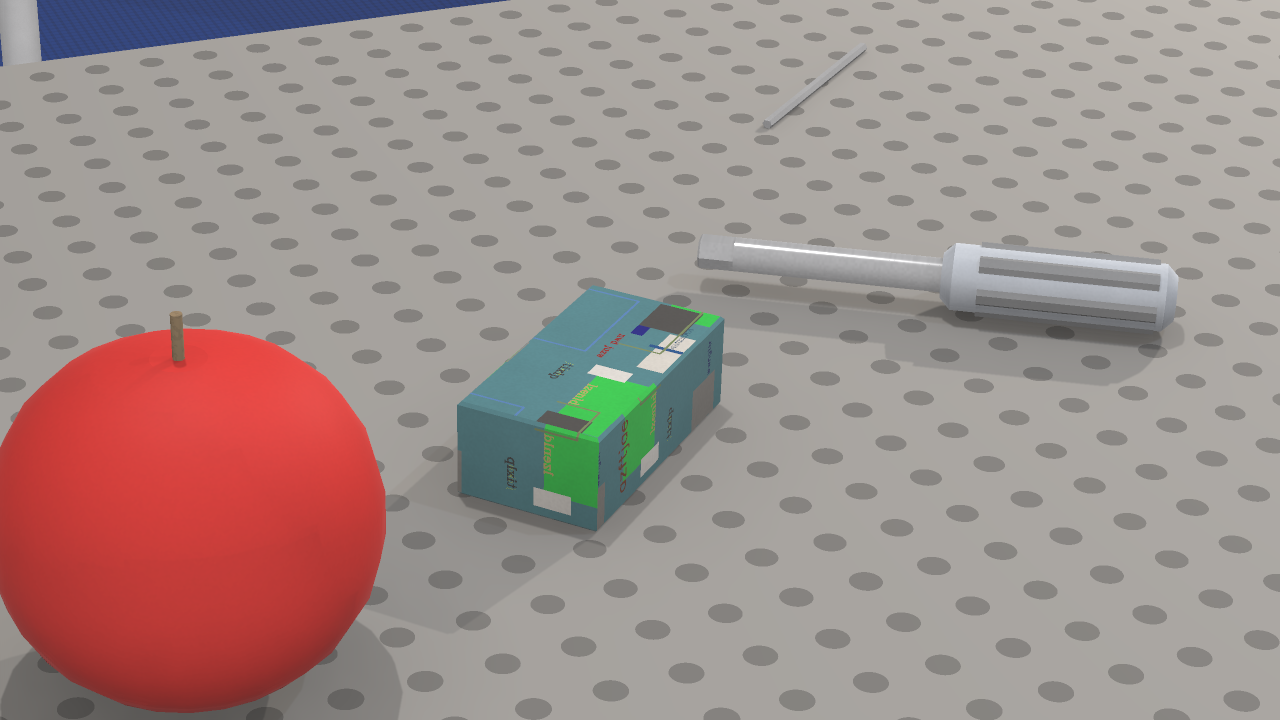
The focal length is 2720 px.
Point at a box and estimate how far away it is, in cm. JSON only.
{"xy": [589, 407], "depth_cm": 64.2}
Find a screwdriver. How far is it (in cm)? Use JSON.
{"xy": [980, 279], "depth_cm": 73.3}
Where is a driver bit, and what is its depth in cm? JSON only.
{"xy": [814, 86], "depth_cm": 87.8}
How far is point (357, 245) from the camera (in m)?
0.772
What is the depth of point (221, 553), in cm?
53.1
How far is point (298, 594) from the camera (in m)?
0.542
